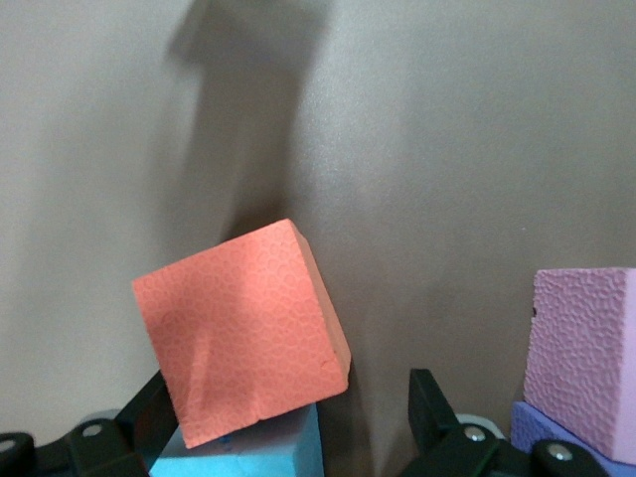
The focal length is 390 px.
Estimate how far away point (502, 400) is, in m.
0.175
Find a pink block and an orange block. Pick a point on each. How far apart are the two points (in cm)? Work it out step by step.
Pink block: pixel (581, 358), depth ≈ 13.7 cm
Orange block: pixel (243, 328), depth ≈ 12.6 cm
Gap across the image ≈ 11.9 cm
Depth gap = 13.7 - 12.6 = 1.1 cm
Straight-line distance = sqrt(gap across the image^2 + depth gap^2) = sqrt(11.9^2 + 1.1^2) = 12.0 cm
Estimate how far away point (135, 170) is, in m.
0.203
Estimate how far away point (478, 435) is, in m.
0.103
